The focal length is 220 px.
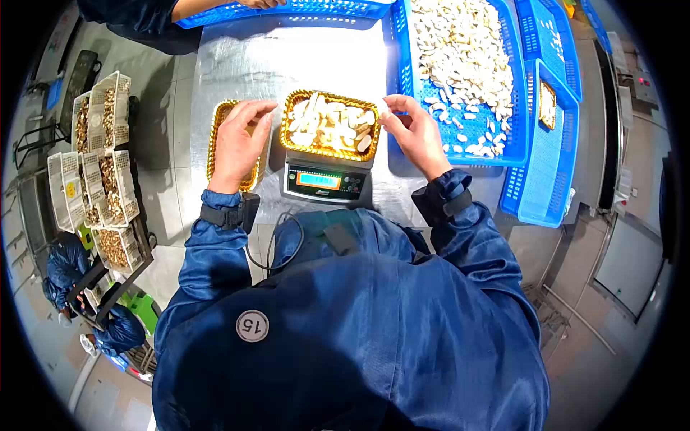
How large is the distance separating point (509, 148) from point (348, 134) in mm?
552

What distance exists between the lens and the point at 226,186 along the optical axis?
0.957 feet

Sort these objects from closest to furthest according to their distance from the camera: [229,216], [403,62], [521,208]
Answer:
[229,216], [403,62], [521,208]

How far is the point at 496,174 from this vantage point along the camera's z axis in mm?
603

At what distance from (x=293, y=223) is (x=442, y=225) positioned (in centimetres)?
30.4

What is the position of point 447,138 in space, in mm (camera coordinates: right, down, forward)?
(303, -193, 545)

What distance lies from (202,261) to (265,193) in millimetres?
296

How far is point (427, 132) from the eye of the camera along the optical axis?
29.8 centimetres

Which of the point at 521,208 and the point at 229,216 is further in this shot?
the point at 521,208

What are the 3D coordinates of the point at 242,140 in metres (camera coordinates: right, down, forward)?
(-0.136, -0.095, 0.280)

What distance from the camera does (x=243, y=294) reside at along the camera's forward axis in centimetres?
18.3

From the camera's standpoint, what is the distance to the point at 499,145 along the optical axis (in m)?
0.553

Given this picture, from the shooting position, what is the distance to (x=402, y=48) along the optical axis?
44.7cm

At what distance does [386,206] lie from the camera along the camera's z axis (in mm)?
593

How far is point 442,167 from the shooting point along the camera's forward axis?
0.306 m

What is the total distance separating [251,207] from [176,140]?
49.77 inches

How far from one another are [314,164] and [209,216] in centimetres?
24.5

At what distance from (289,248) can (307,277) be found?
0.235 meters

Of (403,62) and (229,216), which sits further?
(403,62)

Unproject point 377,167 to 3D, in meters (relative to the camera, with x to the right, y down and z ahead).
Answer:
(0.100, -0.104, 0.563)

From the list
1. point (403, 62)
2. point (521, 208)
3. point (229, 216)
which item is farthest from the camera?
point (521, 208)

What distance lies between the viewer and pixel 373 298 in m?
0.168
